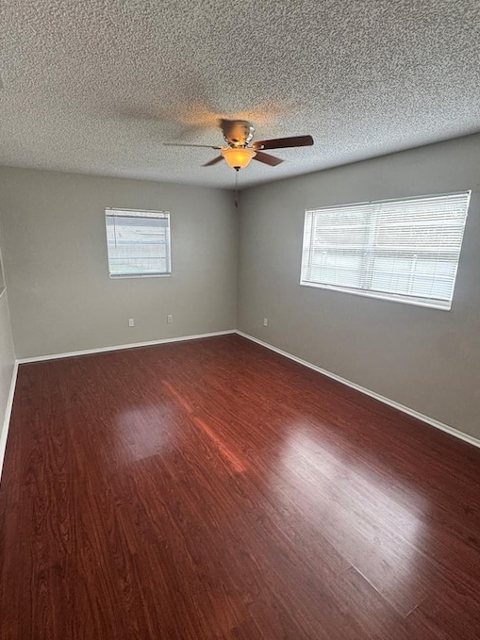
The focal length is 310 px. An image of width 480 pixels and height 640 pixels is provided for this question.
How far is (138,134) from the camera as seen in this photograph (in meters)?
2.41

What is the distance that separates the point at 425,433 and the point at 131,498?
7.93 feet

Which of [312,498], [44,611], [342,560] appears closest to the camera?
[44,611]

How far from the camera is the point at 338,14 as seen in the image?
1.14 metres

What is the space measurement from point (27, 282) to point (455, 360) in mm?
4677

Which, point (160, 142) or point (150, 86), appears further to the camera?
point (160, 142)

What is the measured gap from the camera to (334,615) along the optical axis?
1.36 meters

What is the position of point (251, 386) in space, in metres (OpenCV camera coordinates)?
(0.12, 0.76, 3.49)

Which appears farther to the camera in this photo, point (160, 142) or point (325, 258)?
point (325, 258)

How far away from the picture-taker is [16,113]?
200 centimetres

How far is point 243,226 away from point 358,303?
8.06 ft

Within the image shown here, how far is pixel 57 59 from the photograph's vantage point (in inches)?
55.2

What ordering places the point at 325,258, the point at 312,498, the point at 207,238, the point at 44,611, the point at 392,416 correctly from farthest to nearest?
the point at 207,238 → the point at 325,258 → the point at 392,416 → the point at 312,498 → the point at 44,611

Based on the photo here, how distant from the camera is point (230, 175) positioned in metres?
3.87

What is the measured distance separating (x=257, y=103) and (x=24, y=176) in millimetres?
3161

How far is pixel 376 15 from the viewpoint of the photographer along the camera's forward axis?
115 cm

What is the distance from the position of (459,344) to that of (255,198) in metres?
3.36

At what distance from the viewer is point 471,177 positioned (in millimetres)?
2447

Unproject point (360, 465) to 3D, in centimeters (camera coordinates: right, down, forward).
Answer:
(88, 107, 230)

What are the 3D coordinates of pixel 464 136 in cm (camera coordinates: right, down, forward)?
(174, -143, 246)

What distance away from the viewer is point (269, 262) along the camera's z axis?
4.64 m

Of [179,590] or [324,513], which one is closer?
[179,590]

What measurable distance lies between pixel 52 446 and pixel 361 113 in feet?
10.7
